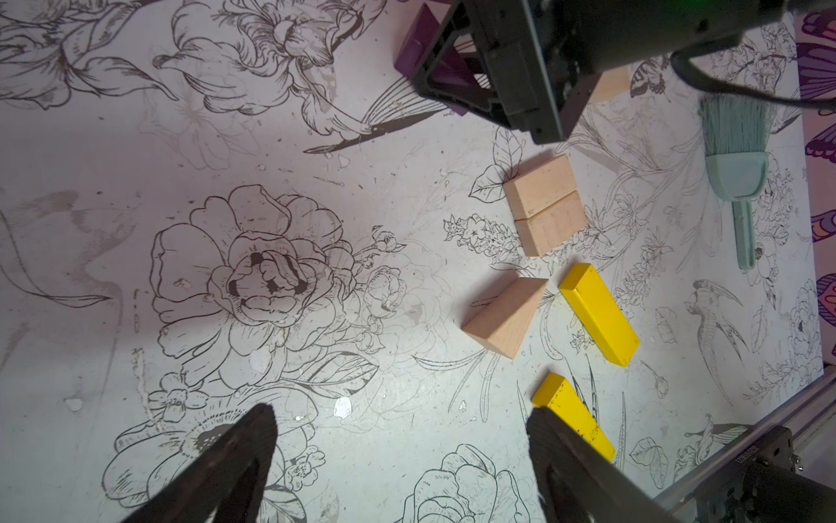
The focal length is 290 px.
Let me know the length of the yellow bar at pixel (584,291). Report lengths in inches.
about 3.8 inches
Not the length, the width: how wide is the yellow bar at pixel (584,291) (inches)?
about 1.3 inches
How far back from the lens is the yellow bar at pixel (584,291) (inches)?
about 9.5 inches
